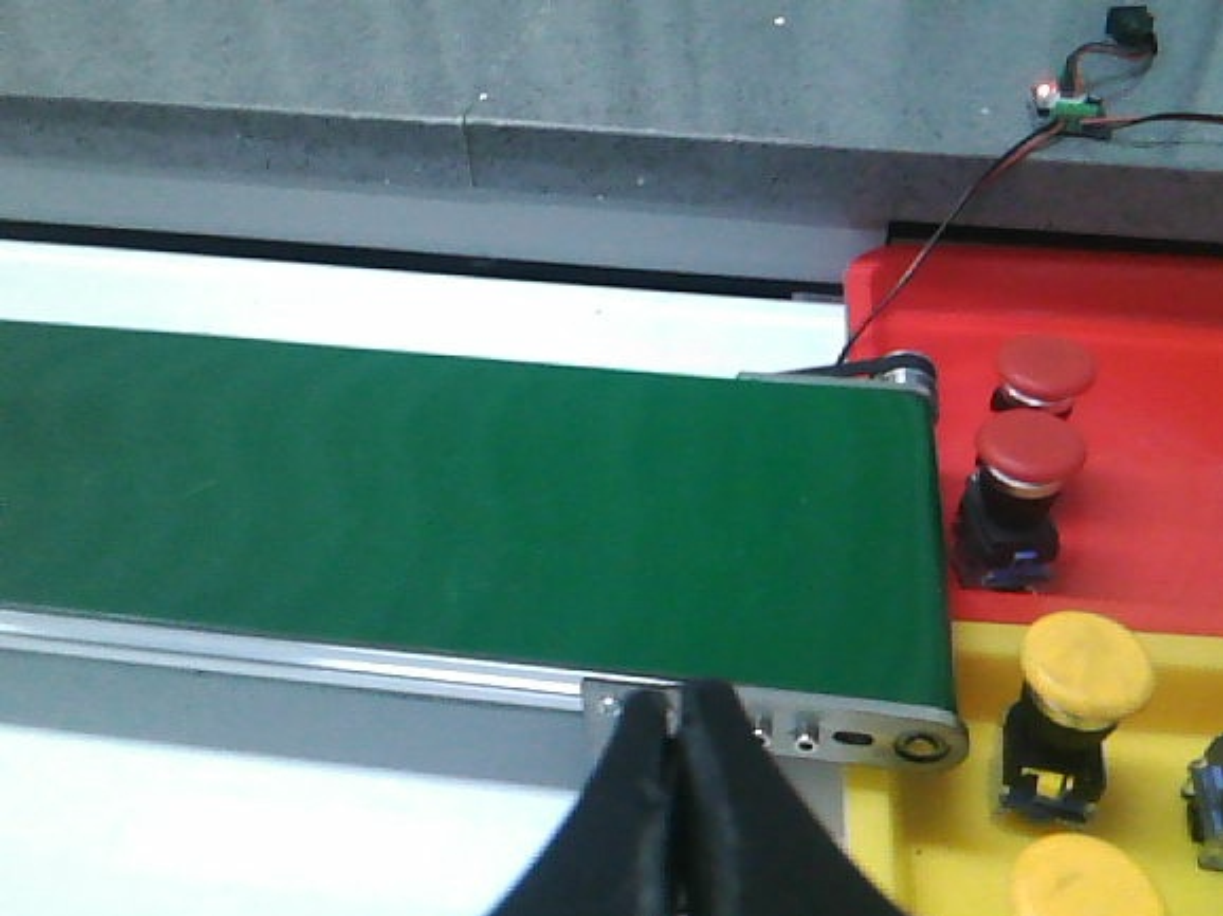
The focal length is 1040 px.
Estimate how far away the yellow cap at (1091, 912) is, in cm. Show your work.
Real size ≈ 3.5 cm
Opposite edges: (1014, 912), (1164, 912)
Size in pixels = 1164 − 1014 = 150 px
Depth = focal length × real size ÷ size in pixels = 1040 × 3.5 ÷ 150 = 24.3 cm
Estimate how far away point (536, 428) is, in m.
0.39
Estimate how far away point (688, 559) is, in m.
0.34
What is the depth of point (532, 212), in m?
0.57
